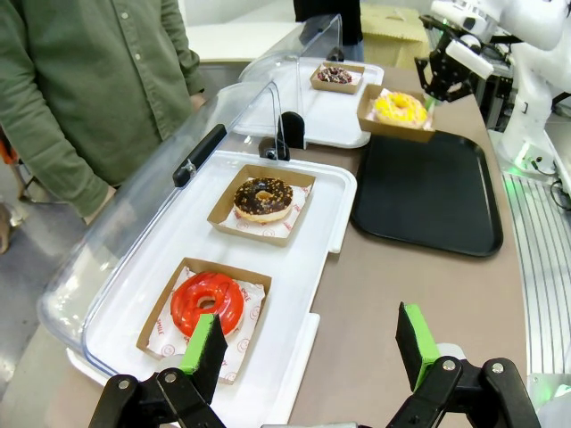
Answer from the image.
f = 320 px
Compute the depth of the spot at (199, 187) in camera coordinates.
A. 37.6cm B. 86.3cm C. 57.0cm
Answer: C.
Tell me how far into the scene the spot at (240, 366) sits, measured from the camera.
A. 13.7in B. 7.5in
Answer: A.
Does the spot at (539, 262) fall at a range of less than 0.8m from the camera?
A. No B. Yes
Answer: B.
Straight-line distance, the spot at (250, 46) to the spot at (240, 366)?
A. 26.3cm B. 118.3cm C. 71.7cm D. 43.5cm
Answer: B.
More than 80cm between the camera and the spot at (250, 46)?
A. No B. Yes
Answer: B.
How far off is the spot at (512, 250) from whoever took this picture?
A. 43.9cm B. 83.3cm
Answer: A.
